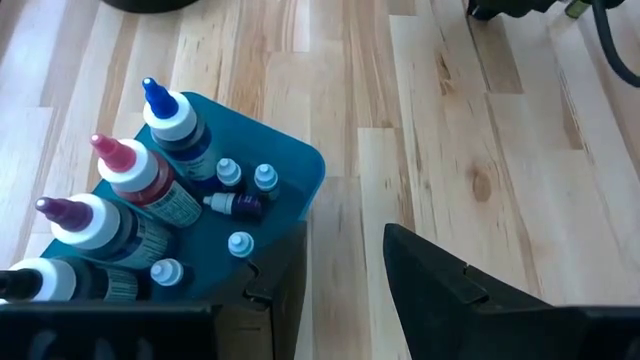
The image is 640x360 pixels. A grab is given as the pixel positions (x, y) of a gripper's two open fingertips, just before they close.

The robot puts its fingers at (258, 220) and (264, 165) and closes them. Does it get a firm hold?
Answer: No

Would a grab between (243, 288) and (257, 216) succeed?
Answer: Yes

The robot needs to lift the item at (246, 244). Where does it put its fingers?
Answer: [[222, 250], [269, 251]]

